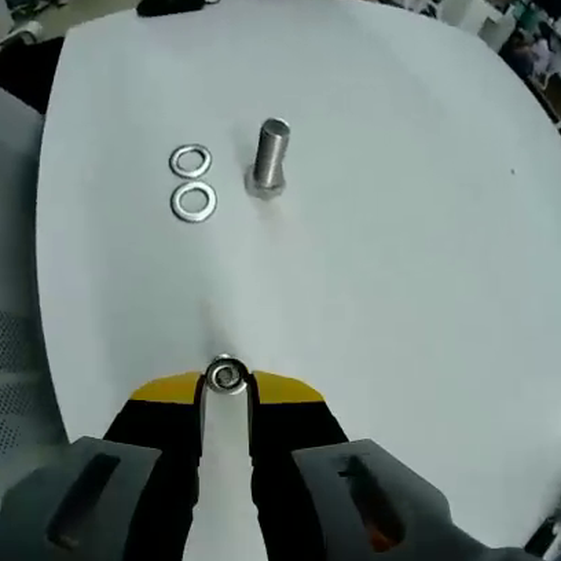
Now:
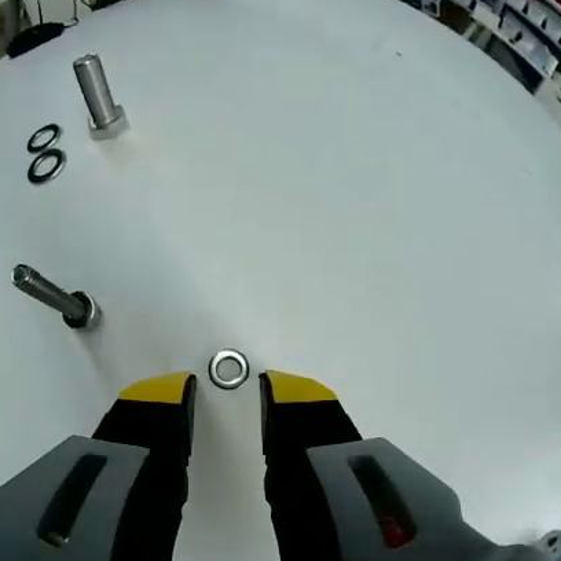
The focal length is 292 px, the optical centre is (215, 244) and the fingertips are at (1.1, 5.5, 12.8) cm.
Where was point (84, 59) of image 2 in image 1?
[274, 131]
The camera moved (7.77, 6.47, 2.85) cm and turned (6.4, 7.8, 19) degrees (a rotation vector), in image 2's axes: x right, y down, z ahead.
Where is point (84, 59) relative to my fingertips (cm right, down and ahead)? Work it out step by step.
Same point in image 1: (274, 131)
Lens distortion: too large to triangulate
Estimated depth ≈ 14.8 cm
Right of the camera ≈ -8.6 cm
Down from the camera ≈ -12.1 cm
Offset = (right, down, depth) - fingertips = (-8.6, -12.1, 14.8) - (1.1, 5.5, 12.8) = (-9.7, -17.6, 2.0) cm
Would closing now pinch that exact spot? no
